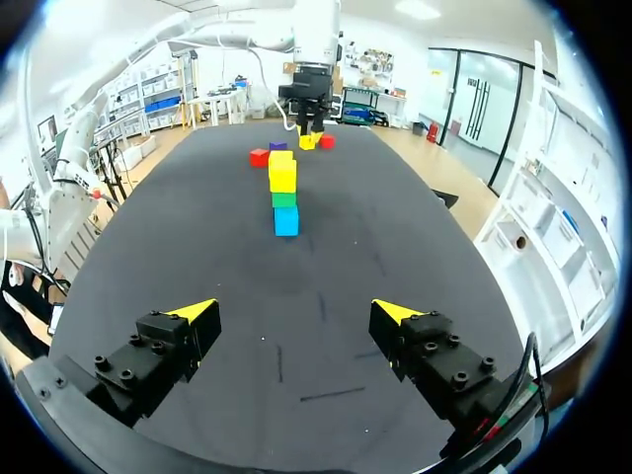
Is the spot at pixel (343, 188) in front of the spot at pixel (221, 235), as seen from the camera? No.
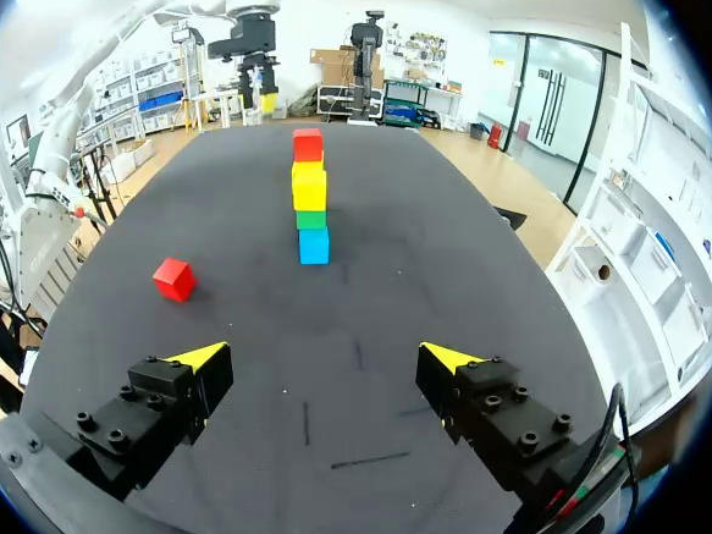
Is the spot at pixel (417, 166) in front of the spot at pixel (253, 51), as seen from the camera? No.
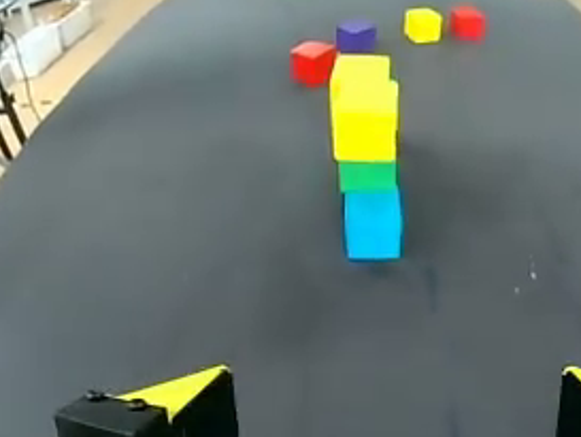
Is the spot at pixel (267, 180) in front of the spot at pixel (84, 128), as seen from the camera? Yes.
